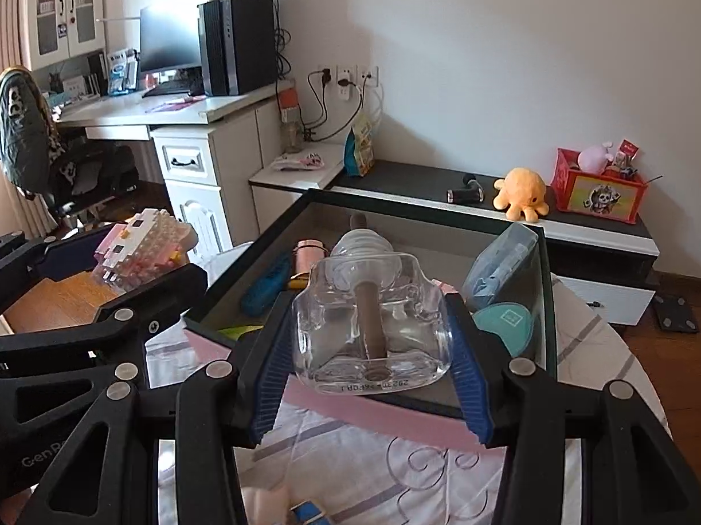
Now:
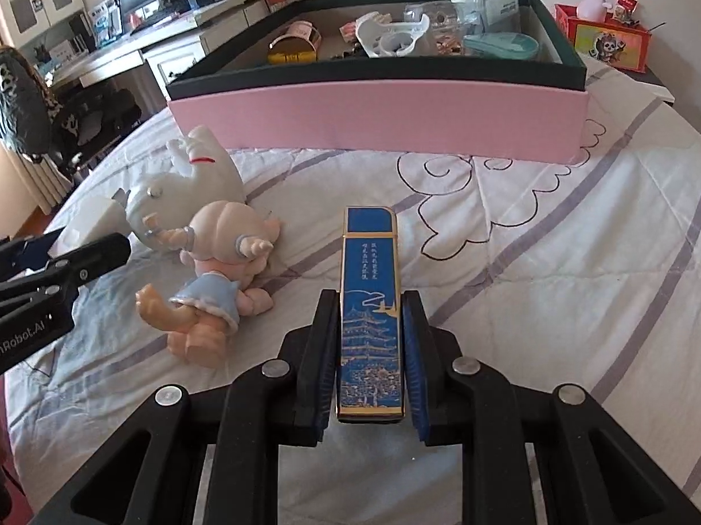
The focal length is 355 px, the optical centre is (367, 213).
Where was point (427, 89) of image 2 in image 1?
[424, 419]
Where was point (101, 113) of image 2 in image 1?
[100, 165]
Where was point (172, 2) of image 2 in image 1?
[189, 76]
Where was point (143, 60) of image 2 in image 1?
[149, 137]
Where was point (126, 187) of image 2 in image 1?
hidden
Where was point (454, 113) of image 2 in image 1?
[441, 432]
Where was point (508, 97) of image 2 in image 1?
hidden
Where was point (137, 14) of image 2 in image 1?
[153, 75]
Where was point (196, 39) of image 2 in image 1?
[204, 136]
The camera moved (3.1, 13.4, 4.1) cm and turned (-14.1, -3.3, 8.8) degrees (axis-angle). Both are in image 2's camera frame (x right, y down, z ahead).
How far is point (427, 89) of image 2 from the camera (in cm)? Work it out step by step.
Match in image 1: (424, 419)
Lens distortion: too large to triangulate
Depth by eye ≈ 17.3 cm
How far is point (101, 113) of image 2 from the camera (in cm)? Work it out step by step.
Match in image 1: (100, 165)
Lens distortion: too large to triangulate
Depth by eye ≈ 138.2 cm
